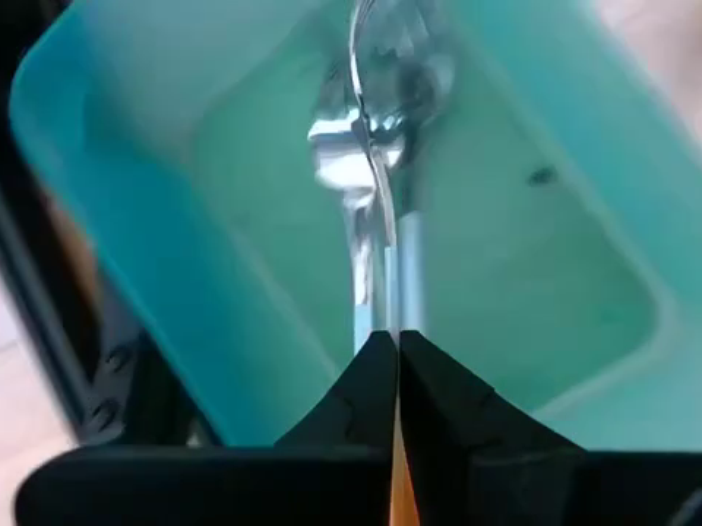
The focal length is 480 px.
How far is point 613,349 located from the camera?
0.16m

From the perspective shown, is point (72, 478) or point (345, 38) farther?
point (345, 38)

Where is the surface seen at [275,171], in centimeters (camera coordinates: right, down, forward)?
(-2.9, -3.5, 18.3)

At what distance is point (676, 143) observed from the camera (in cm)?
15.3

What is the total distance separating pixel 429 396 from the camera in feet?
0.24

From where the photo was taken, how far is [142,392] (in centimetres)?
14.4

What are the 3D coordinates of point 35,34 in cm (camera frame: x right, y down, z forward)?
(-11.6, -8.4, 17.3)

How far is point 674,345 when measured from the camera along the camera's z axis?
6.30 inches

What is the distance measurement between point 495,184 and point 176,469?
153 mm

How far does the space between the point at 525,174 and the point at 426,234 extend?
1.57 inches

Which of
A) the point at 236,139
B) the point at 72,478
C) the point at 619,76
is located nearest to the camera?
the point at 72,478

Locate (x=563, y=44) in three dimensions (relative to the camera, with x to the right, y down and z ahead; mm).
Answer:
(71, -73, 158)

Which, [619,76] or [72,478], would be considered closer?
[72,478]

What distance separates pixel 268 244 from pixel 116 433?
0.09 metres

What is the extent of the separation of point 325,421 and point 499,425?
0.02m

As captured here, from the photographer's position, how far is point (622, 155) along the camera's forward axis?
15.7 centimetres

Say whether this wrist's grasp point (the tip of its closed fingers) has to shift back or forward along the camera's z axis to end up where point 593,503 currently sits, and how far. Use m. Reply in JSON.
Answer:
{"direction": "back", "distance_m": 0.074}

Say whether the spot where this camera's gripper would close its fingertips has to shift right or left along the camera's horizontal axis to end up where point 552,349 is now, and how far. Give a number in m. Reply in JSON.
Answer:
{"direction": "right", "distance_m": 0.063}

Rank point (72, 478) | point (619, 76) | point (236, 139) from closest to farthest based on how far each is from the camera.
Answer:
1. point (72, 478)
2. point (619, 76)
3. point (236, 139)

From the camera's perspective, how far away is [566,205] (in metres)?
0.16

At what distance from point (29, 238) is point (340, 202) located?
0.13m

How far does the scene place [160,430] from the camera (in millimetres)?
142

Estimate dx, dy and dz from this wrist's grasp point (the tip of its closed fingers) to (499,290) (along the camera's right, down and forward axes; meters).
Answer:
(0.044, -0.010, 0.061)

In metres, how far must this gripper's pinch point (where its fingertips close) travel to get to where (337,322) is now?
0.08

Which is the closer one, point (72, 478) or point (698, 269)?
point (72, 478)

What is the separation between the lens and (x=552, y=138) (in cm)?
16.2

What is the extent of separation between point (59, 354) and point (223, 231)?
8.6 cm
